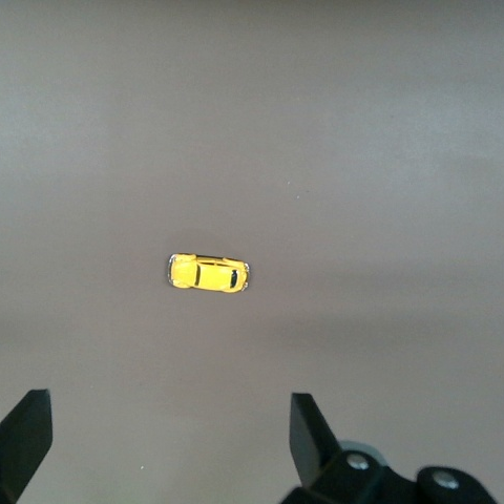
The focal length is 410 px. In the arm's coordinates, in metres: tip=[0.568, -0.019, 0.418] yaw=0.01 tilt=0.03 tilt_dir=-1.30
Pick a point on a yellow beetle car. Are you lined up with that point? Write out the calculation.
Yellow beetle car: pixel (190, 270)
Spot straight below the gripper: (187, 251)
Error right in the image ≈ 0.004 m
Error up in the image ≈ -0.021 m
Image right, in the arm's axes = (cos(yaw), sin(yaw)) = (cos(0.01), sin(0.01)) = (1.000, 0.010)
Image up, in the arm's axes = (-sin(yaw), cos(yaw)) = (-0.010, 1.000)
Move = error right * image right + error up * image up = 0.004 * (1.000, 0.010) + (-0.021) * (-0.010, 1.000) = (0.004, -0.021) m
Target = tip + move = (0.568, -0.019) + (0.004, -0.021) = (0.572, -0.040) m
Distance to move = sqrt(0.004^2 + (-0.021)^2) = 0.021 m
Lined up (within 0.02 m)? 0.021 >= 0.02, so no
